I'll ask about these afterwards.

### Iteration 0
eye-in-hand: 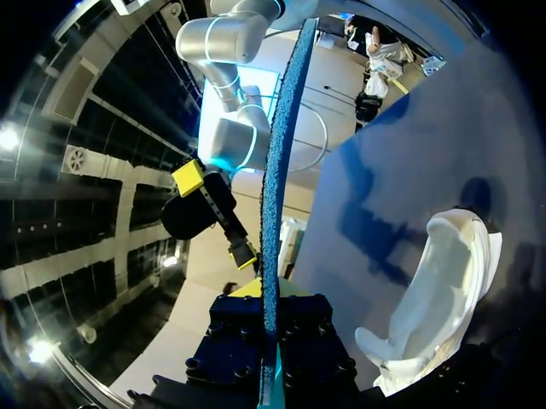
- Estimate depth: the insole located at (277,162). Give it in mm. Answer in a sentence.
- The insole located at (277,162) has a depth from the camera of 57 millimetres.
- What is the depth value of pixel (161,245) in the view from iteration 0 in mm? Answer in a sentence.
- By my estimate, pixel (161,245) in the view from iteration 0 is 4986 millimetres from the camera.

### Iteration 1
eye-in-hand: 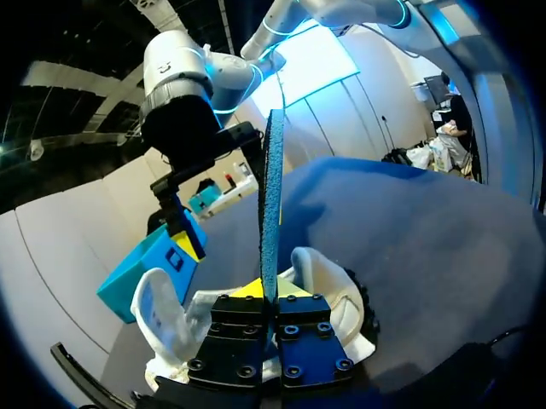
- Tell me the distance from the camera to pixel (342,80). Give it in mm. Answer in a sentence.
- The estimated depth of pixel (342,80) from the camera is 1215 millimetres.
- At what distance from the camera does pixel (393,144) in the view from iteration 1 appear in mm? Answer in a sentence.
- Pixel (393,144) in the view from iteration 1 has a depth from the camera of 1931 millimetres.

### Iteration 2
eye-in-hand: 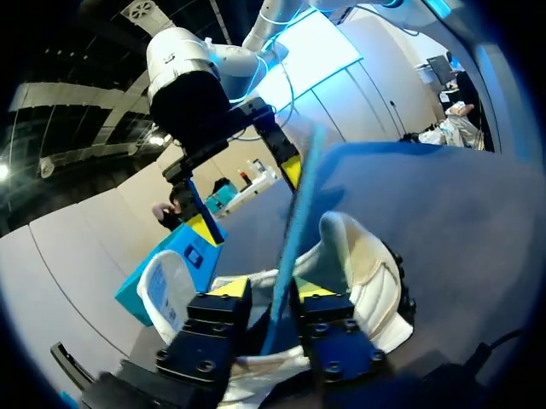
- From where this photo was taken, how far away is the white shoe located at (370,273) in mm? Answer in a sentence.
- Measured from the camera, the white shoe located at (370,273) is 82 millimetres away.

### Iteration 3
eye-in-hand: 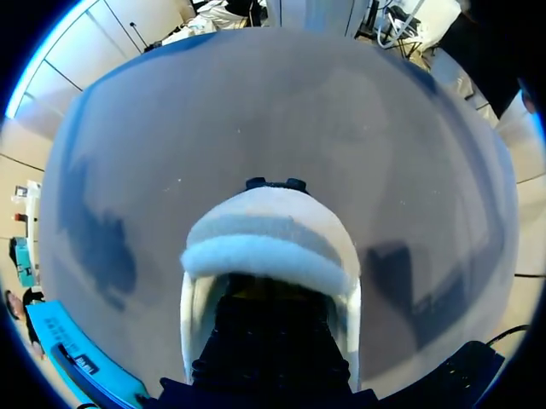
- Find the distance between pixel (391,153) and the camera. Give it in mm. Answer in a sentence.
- The estimated depth of pixel (391,153) from the camera is 156 millimetres.
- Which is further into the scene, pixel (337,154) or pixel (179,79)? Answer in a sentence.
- Of the two, pixel (337,154) and pixel (179,79), the farther is pixel (179,79).
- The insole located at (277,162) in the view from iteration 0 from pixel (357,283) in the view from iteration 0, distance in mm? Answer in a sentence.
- Measured in 3D, the distance from the insole located at (277,162) in the view from iteration 0 to pixel (357,283) in the view from iteration 0 is 416 millimetres.
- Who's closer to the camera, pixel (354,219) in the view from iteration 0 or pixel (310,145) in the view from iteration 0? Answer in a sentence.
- In the depth comparison of pixel (354,219) in the view from iteration 0 and pixel (310,145) in the view from iteration 0, the closer one is pixel (354,219) in the view from iteration 0.
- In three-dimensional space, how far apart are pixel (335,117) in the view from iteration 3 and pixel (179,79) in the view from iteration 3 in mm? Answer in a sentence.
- From pixel (335,117) in the view from iteration 3 to pixel (179,79) in the view from iteration 3 it is 223 millimetres.
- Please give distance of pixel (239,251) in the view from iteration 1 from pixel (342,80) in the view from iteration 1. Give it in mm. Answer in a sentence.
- The segment joining pixel (239,251) in the view from iteration 1 and pixel (342,80) in the view from iteration 1 has a length of 1634 millimetres.
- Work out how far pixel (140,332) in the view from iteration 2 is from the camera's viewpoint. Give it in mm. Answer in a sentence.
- The distance from the camera to pixel (140,332) in the view from iteration 2 comes out to 357 millimetres.
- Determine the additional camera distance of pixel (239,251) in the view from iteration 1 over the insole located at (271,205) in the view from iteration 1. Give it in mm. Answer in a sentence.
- Along the depth axis, pixel (239,251) in the view from iteration 1 lies beyond the insole located at (271,205) in the view from iteration 1 by 354 millimetres.
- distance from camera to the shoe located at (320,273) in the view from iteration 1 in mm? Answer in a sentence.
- The shoe located at (320,273) in the view from iteration 1 is at a depth of 105 millimetres.
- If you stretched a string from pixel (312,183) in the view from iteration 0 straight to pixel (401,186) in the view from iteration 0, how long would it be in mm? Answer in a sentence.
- A straight line from pixel (312,183) in the view from iteration 0 to pixel (401,186) in the view from iteration 0 would be 1839 millimetres long.
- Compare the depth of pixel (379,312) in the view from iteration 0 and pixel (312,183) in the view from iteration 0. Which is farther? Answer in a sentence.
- Of pixel (379,312) in the view from iteration 0 and pixel (312,183) in the view from iteration 0, the more distant from the viewpoint is pixel (312,183) in the view from iteration 0.
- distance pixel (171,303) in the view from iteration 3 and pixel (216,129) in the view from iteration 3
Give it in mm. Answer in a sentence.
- The 3D distance between pixel (171,303) in the view from iteration 3 and pixel (216,129) in the view from iteration 3 comes to 188 millimetres.
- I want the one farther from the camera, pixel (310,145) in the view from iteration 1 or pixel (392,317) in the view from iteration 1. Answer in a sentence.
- Measured from the camera, the farther of pixel (310,145) in the view from iteration 1 and pixel (392,317) in the view from iteration 1 is pixel (310,145) in the view from iteration 1.
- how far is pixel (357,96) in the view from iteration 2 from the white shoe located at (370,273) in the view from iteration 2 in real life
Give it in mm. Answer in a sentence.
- Measured in 3D, the distance from the white shoe located at (370,273) in the view from iteration 2 to pixel (357,96) in the view from iteration 2 is 2305 millimetres.
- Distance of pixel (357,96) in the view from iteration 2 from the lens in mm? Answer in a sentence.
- Measured from the camera, pixel (357,96) in the view from iteration 2 is 1655 millimetres away.
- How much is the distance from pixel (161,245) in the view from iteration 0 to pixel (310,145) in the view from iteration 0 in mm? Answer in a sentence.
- Pixel (161,245) in the view from iteration 0 and pixel (310,145) in the view from iteration 0 are 5328 millimetres apart.
